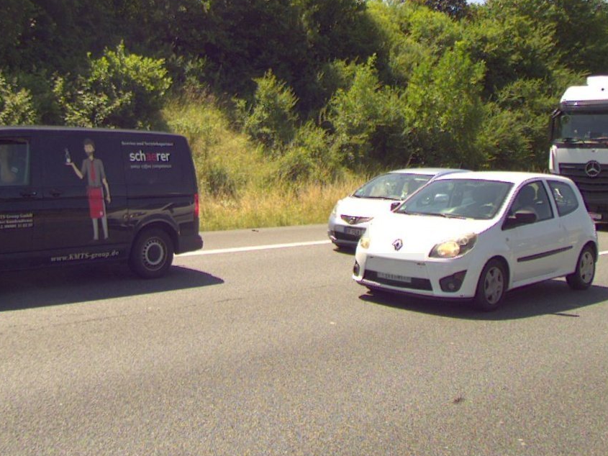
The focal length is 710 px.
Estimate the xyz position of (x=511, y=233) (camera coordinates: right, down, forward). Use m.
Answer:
(2.24, 0.04, 8.30)

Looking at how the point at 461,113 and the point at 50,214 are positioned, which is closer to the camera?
the point at 50,214

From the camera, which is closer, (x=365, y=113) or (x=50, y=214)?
(x=50, y=214)

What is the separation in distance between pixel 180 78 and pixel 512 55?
19.5m

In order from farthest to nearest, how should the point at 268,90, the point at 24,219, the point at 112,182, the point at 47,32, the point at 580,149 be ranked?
the point at 268,90
the point at 47,32
the point at 580,149
the point at 112,182
the point at 24,219

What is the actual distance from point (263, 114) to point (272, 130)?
0.66m

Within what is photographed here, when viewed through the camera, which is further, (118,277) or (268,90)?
(268,90)

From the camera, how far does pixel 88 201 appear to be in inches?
333

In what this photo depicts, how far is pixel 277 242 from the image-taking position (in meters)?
13.8

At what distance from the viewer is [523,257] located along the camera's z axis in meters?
8.45

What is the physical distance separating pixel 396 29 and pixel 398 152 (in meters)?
11.5

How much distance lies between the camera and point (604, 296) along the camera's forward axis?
9.18 meters

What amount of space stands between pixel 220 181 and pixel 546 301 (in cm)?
1412

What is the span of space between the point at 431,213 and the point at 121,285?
12.5 feet

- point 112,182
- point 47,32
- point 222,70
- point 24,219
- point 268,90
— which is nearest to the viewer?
point 24,219

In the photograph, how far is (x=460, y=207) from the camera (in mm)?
8800

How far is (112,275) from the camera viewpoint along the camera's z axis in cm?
926

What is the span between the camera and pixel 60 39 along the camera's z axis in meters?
23.9

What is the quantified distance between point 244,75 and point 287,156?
24.2 feet

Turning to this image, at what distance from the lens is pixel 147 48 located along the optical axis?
2769 centimetres

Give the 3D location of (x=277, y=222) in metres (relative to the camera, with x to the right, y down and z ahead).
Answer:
(-0.71, -0.14, 18.21)

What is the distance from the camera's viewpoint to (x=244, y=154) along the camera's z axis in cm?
2436

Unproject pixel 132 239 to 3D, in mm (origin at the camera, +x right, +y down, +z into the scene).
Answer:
(-2212, 156, 9015)
